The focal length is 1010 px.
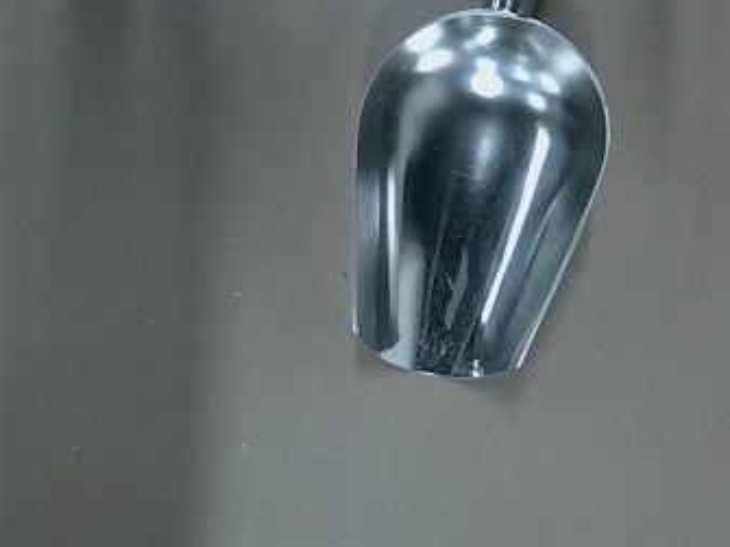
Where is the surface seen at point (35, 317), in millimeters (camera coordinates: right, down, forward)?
(-138, 18, 428)

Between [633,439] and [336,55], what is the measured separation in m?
0.207

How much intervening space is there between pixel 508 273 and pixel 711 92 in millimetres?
121

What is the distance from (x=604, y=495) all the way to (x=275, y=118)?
0.699 feet

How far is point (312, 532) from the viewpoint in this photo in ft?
1.402

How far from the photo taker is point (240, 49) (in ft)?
1.407

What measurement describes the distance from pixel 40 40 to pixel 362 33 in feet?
0.445

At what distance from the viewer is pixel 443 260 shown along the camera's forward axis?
40.8cm

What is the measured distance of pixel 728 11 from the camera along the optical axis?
428 mm

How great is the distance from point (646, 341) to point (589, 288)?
0.033 m

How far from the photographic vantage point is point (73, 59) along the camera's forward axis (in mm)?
429

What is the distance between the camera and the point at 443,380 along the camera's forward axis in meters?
0.427

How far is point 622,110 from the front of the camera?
1.408 ft

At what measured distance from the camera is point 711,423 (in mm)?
427

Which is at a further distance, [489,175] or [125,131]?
[125,131]

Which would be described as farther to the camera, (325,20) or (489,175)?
(325,20)

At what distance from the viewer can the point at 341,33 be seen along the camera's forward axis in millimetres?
429

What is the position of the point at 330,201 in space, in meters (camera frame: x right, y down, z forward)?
(-0.015, -0.031, 0.428)

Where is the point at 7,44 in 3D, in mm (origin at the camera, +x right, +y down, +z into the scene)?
(-150, -96, 429)

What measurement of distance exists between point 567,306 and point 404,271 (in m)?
0.074
